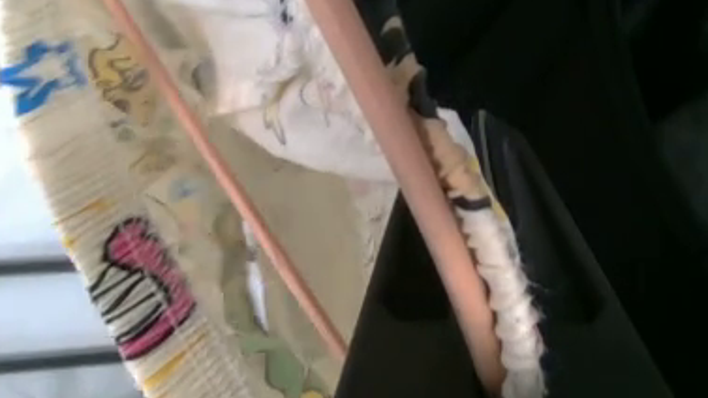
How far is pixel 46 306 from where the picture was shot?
3.353ft

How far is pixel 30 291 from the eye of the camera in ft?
3.354

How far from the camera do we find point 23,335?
1009mm

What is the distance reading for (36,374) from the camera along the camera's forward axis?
3.278ft

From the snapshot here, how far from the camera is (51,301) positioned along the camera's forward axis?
3.364 ft
